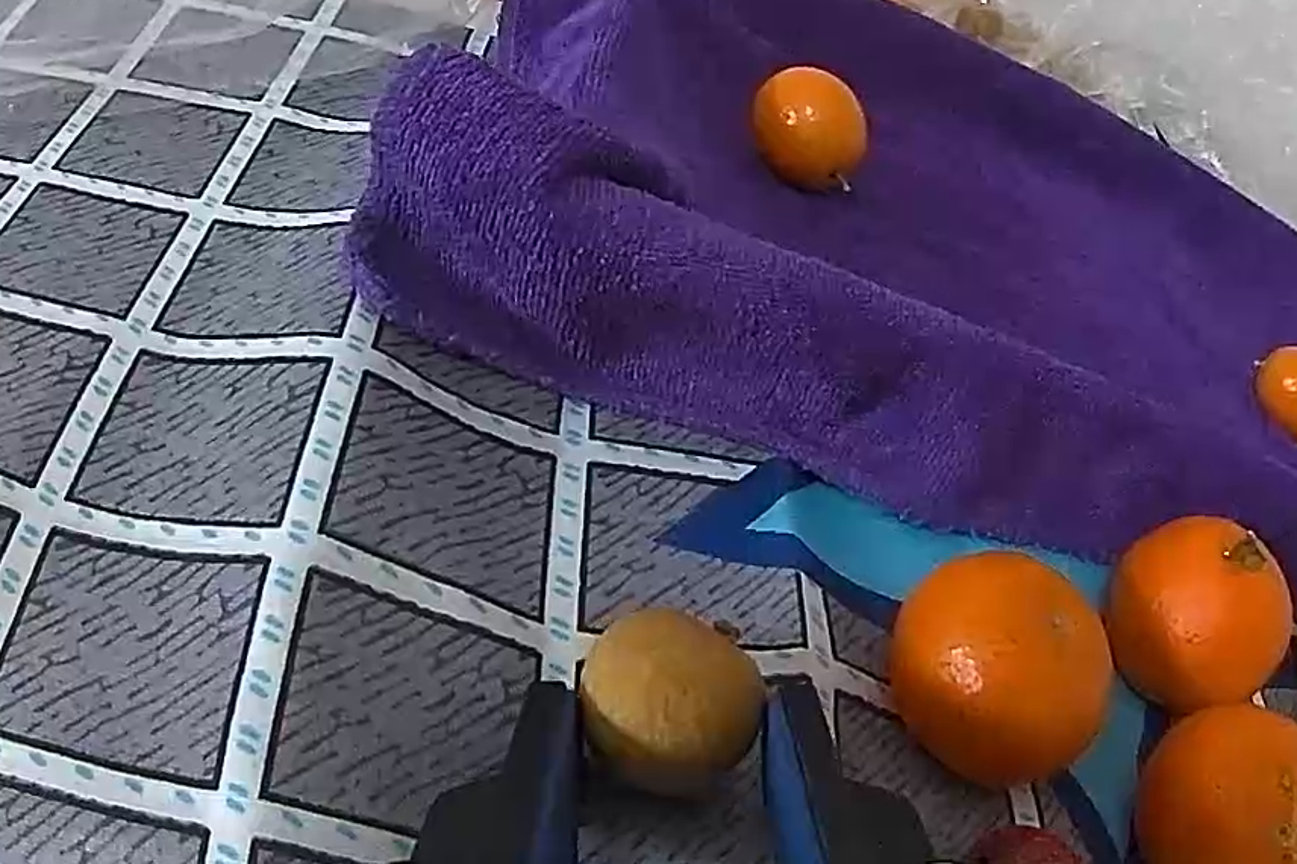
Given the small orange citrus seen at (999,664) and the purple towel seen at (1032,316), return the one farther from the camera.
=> purple towel
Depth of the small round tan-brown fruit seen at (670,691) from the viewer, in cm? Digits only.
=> 11.6
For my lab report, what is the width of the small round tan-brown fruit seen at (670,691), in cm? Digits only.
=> 2.4
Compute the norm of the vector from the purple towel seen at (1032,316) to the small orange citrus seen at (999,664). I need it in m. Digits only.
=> 0.148
